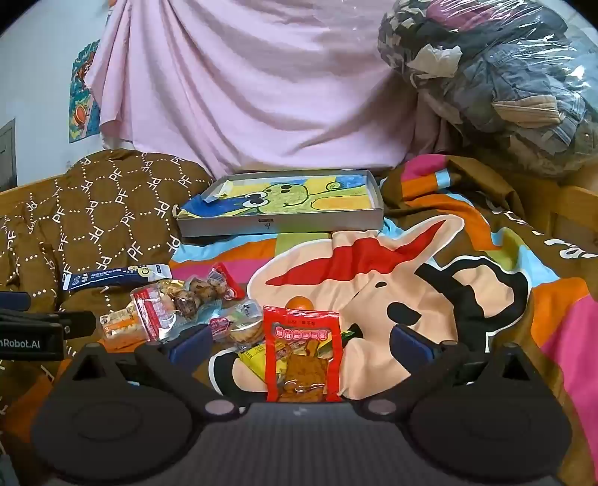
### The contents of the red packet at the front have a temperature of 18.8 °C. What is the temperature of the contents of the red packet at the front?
18.8 °C.

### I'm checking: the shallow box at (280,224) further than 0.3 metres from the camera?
Yes.

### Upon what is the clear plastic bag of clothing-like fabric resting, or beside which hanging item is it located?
Beside the pink hanging cloth.

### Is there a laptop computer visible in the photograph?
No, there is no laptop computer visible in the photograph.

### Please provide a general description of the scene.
A colourful patterned blanket with a large cartoon design is spread out, with several packaged items and a shallow box placed upon it. A pink cloth hangs in the background, and a clear plastic bag filled with fabric is at the upper right. Dark gripper parts are visible along the lower edge of the view.

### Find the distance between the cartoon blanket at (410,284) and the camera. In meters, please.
0.310

